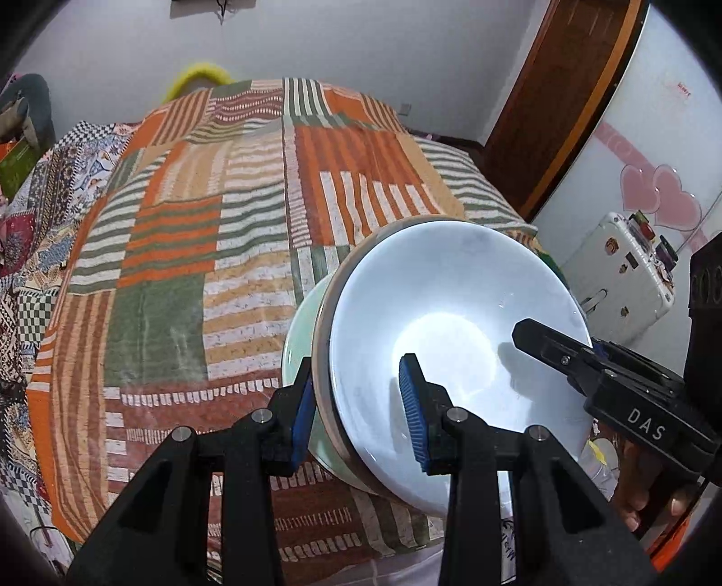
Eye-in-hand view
What's the depth of pixel <491, 142> in this frame? In cm, please.
190.8 centimetres, roughly.
What's the range from the camera to pixel <202, 197>? In cm, please.
It's roughly 27.8 centimetres from the lens.
Tell me if pixel <562, 242> is beyond 81 centimetres from the camera. Reply YES or NO.
YES
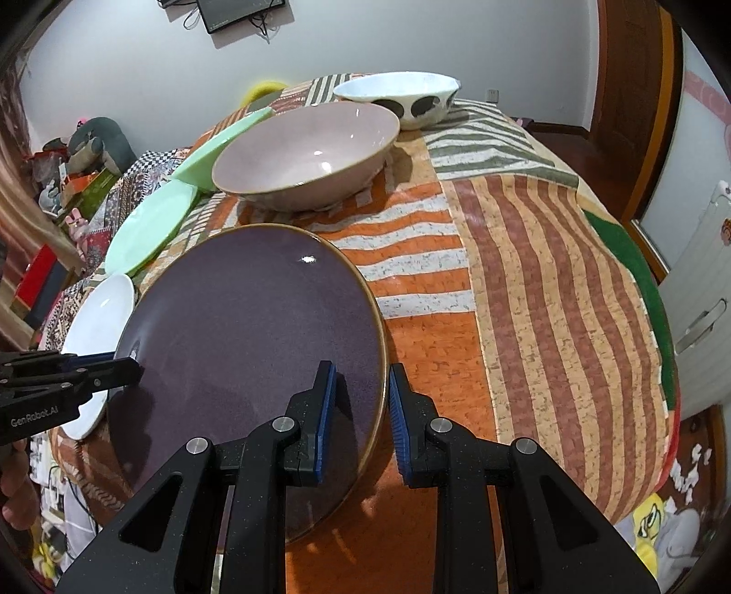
What's the depth of pixel <219, 113> in this frame? In cm, please.
113.9 centimetres, roughly.
What's the range from the camera to pixel <222, 267>? In cm, please.
It's roughly 16.9 centimetres from the lens.
Tell me if pixel <295, 67> is beyond 60 centimetres from the camera. Reply YES or NO.
YES
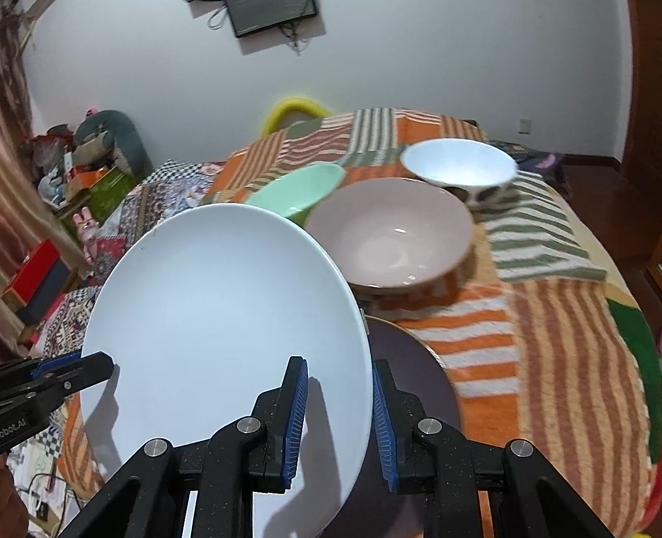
What's the depth of pixel <455, 316> in this frame? In cm, please.
23.9 centimetres, roughly.
What's the range from the camera to pixel <201, 227>? In cm, please.
It's roughly 16.3 centimetres from the lens.
Tell me if pixel <152, 285> is beyond 10 centimetres from the camera. Reply YES or NO.
YES
